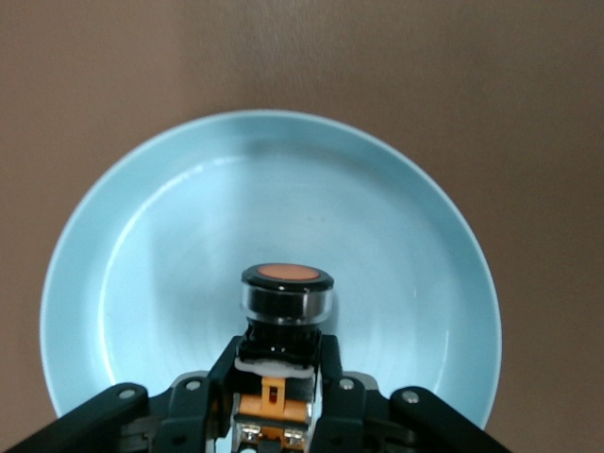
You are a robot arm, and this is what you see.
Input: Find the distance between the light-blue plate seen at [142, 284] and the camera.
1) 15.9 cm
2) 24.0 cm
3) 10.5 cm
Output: 1) 15.9 cm
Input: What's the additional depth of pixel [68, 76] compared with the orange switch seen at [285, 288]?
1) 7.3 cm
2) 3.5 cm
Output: 2) 3.5 cm
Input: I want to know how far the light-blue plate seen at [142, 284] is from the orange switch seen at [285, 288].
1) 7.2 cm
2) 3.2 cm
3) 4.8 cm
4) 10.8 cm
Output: 1) 7.2 cm
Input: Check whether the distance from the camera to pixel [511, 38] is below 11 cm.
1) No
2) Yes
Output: 1) No
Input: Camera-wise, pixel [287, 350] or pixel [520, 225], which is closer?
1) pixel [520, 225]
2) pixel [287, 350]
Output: 2) pixel [287, 350]
